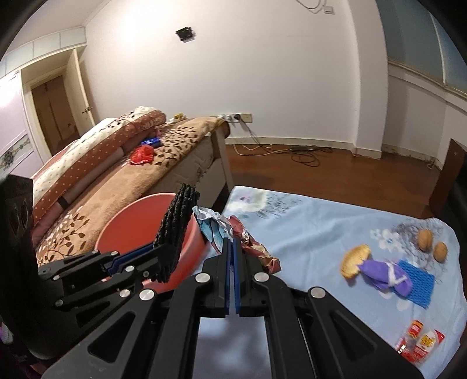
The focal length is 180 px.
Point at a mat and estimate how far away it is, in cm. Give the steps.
Pixel: (177, 227)
Edges: (158, 228), (184, 237)
Span in pixels = √((184 - 158)² + (237 - 228)²) = 28 px
Real span ≈ 2.4 cm
Depth = focal length × real span / span in pixels = 180 × 2.4 / 28 = 15.4 cm
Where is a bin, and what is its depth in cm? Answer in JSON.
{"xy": [137, 227], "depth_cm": 36.6}
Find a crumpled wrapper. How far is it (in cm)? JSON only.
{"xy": [222, 230], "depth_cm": 13.3}
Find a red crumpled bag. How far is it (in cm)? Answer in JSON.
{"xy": [142, 154], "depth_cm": 56.3}
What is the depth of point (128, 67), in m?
1.48
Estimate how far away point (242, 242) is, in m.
0.13
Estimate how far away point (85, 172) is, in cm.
47.6
